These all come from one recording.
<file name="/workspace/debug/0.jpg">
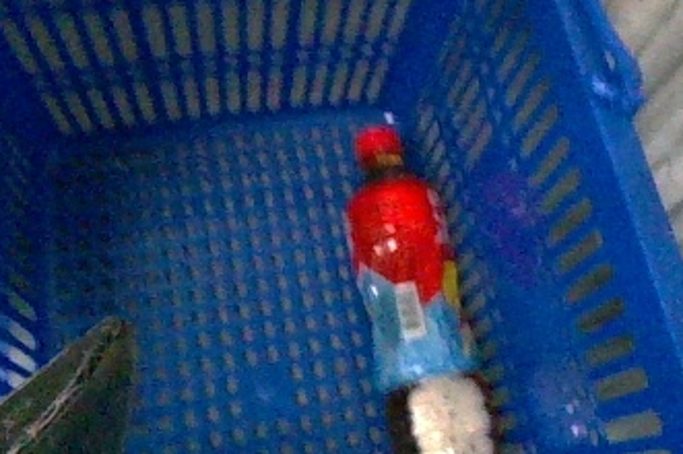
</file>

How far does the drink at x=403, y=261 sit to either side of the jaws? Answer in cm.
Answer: Left by 0.7 cm.
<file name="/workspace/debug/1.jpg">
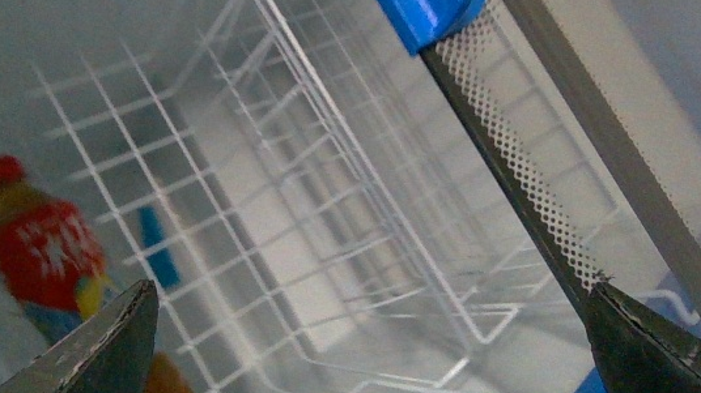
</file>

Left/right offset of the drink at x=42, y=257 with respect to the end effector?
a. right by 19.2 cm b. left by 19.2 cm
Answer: b. left by 19.2 cm
